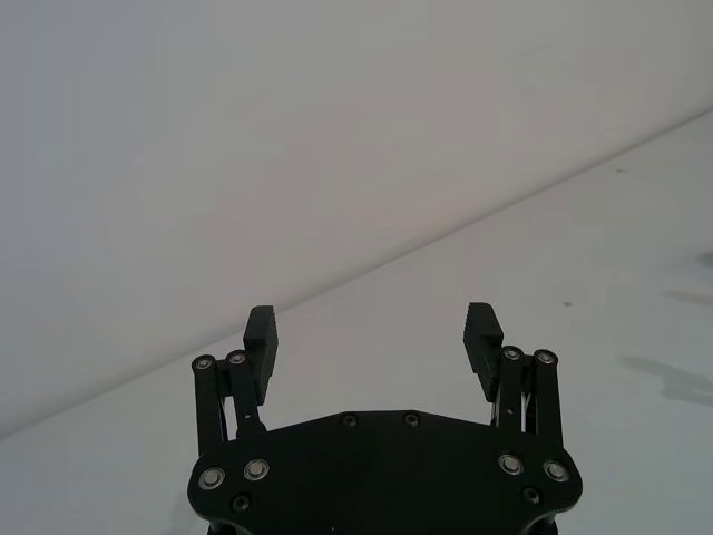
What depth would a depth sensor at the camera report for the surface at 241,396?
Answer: 13.1 cm
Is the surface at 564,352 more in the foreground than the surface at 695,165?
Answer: Yes
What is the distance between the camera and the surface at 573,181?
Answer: 49.8 cm
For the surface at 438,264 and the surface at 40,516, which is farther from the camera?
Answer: The surface at 438,264
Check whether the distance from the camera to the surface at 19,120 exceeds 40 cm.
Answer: No
